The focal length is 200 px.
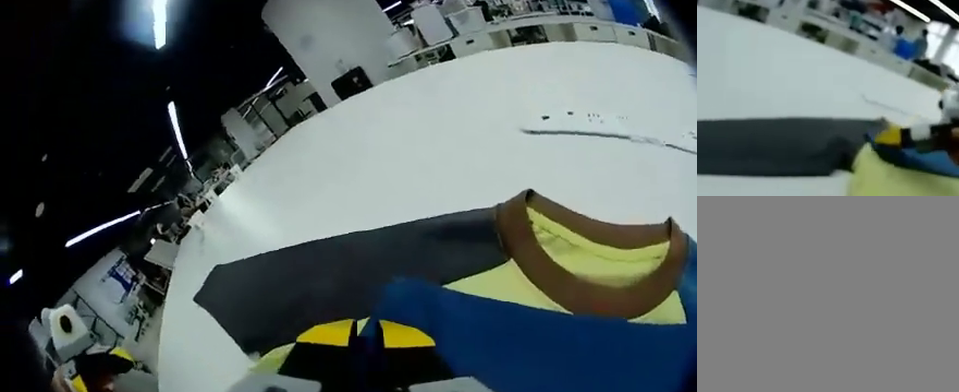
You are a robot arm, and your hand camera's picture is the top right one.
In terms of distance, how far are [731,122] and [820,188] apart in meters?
0.162

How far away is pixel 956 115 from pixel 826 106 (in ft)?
0.866

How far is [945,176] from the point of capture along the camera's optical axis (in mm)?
322

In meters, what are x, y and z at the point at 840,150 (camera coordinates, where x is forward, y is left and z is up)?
(0.312, -0.018, -0.081)

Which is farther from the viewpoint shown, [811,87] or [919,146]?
[811,87]

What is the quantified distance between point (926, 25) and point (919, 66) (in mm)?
4339

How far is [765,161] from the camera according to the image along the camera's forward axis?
0.240 meters

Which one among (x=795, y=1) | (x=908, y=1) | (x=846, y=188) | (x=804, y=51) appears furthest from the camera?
(x=908, y=1)

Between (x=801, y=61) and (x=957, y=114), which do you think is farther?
(x=801, y=61)

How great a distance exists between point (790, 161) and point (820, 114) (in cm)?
15.9

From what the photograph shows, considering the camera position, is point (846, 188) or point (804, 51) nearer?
point (846, 188)

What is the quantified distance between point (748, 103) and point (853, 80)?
0.429m

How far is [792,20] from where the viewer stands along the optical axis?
2.176 meters

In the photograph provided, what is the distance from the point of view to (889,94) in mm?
701

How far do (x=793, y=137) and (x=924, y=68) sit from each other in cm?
278.2

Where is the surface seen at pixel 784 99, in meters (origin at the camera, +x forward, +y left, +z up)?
(0.406, 0.089, -0.001)

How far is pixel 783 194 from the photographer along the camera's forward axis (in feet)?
0.676

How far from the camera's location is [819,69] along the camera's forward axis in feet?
2.188

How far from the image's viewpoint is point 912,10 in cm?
573.6

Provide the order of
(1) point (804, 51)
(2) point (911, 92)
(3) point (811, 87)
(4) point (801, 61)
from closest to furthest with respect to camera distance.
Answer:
(3) point (811, 87)
(4) point (801, 61)
(1) point (804, 51)
(2) point (911, 92)

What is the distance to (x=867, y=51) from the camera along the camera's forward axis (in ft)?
7.899

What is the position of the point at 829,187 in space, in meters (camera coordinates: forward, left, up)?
(0.238, 0.004, -0.108)

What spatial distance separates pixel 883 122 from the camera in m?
0.448
